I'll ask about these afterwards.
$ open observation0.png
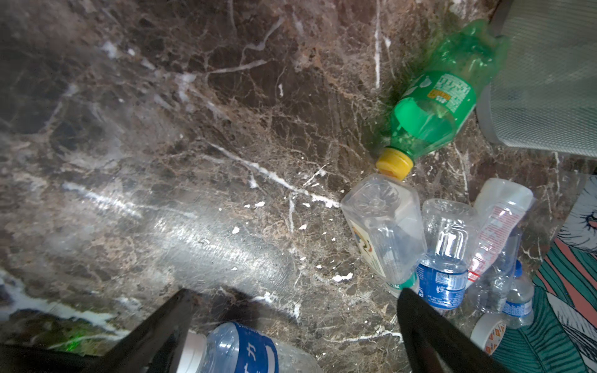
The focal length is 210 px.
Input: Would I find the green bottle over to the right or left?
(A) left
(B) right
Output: (B) right
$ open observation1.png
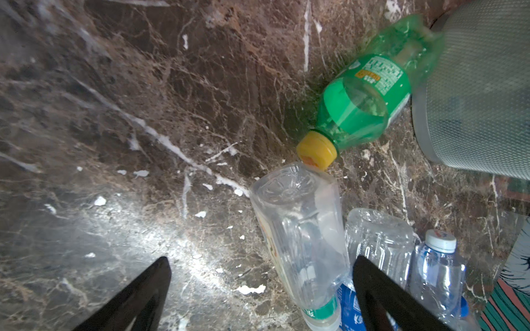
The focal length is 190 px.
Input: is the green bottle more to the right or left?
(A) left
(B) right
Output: (B) right
